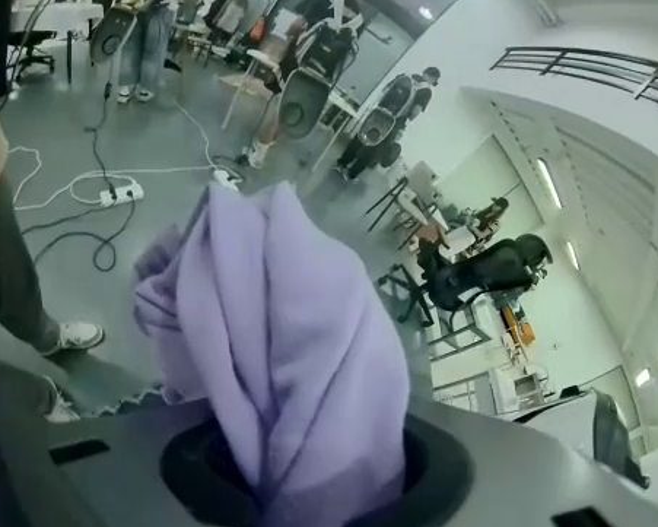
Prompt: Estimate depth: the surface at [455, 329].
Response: About 81.7in from the camera.

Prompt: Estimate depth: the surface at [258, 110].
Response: About 102.4in from the camera.

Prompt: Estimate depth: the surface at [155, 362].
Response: About 25.3in from the camera.

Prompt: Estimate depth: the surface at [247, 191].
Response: About 60.3in from the camera.

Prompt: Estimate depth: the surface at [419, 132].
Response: About 171.3in from the camera.

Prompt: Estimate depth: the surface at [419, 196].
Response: About 94.2in from the camera.

